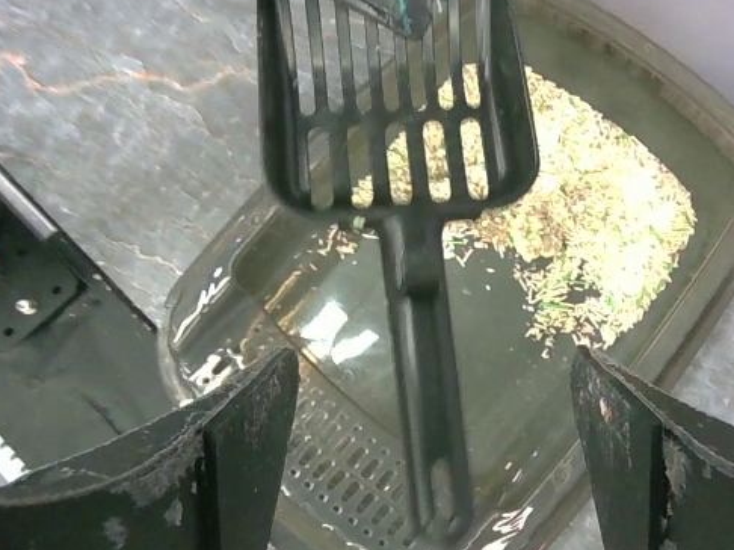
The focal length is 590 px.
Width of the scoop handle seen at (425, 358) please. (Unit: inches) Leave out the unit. 0.8
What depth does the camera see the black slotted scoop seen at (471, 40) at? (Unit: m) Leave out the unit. 0.248
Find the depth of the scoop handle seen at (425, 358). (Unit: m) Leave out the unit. 0.195
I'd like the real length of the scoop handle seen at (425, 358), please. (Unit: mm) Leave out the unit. 110
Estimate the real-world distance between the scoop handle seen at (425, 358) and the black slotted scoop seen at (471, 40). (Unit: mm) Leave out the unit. 140
